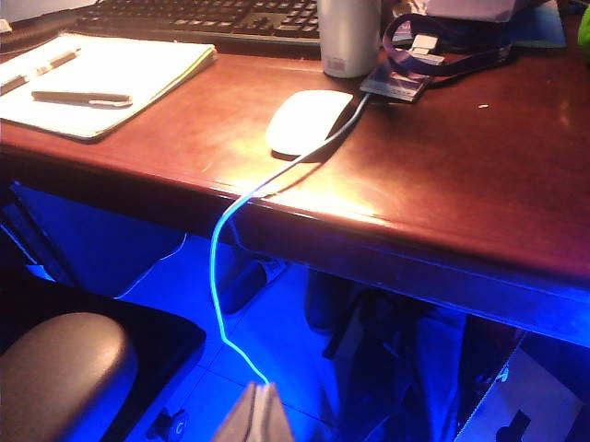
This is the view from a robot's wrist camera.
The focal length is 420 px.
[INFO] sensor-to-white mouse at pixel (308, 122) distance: 15.1 in.
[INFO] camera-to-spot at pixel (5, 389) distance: 11.4 in.
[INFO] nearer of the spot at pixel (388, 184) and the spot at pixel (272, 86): The spot at pixel (388, 184).
